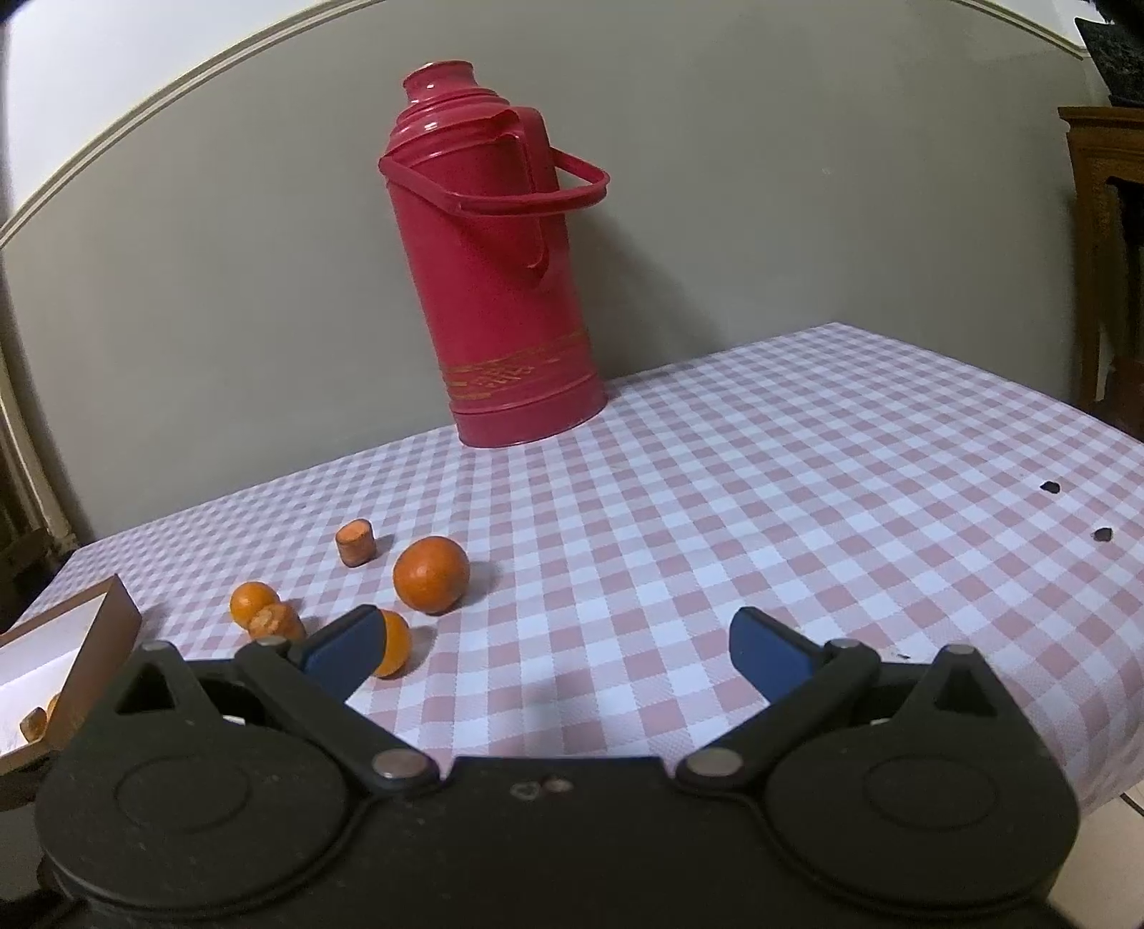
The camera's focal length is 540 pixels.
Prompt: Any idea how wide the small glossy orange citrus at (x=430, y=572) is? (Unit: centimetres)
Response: It's about 3.7 centimetres across.

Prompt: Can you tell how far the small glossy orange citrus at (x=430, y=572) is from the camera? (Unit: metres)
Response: Maybe 0.259 metres.

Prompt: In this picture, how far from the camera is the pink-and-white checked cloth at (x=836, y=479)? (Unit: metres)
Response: It's 0.290 metres away.

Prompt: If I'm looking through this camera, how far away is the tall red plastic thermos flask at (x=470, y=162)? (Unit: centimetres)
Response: Somewhere near 37.3 centimetres.

